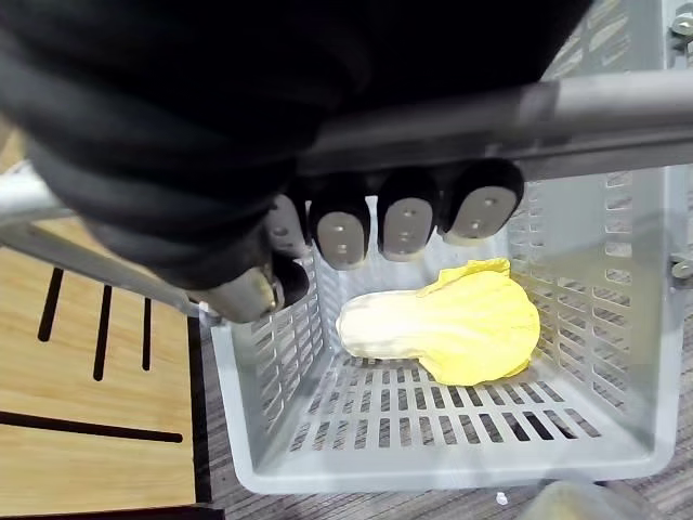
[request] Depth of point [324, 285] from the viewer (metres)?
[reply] ~0.381 metres
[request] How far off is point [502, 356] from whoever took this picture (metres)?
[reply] ~0.294 metres
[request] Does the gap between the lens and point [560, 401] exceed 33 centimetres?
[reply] No
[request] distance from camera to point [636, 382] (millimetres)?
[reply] ~205 millimetres
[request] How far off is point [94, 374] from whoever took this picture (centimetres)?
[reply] ~60.6 centimetres
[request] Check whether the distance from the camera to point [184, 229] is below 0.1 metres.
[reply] Yes
